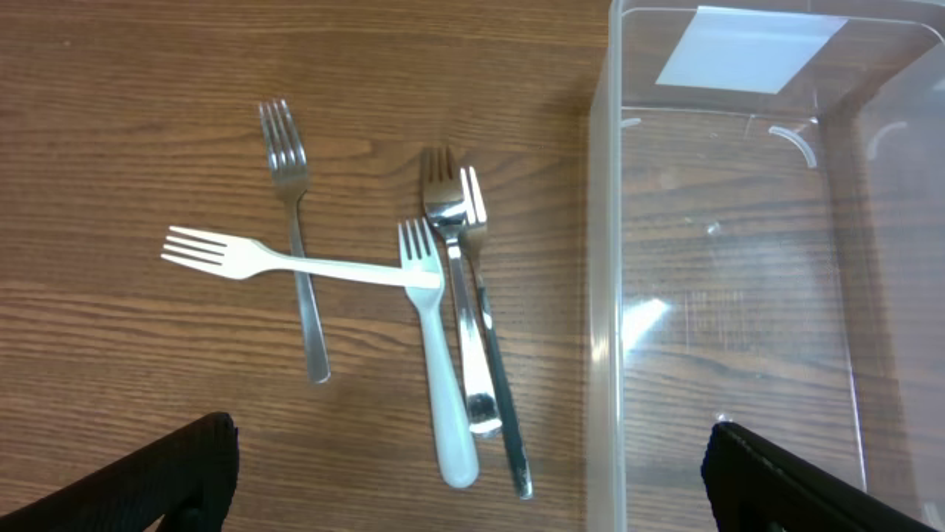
> Which side of the metal fork near 445,201 needs a block so the white plastic fork near 234,257 can't slide sideways into it, left or right, from the camera's view?
left
> If the container near 765,160 were pushed a little toward the left edge of the frame, would it get farther from the centre?
no
> Is the container near 765,160 closer to the left or right edge of the photo?
right
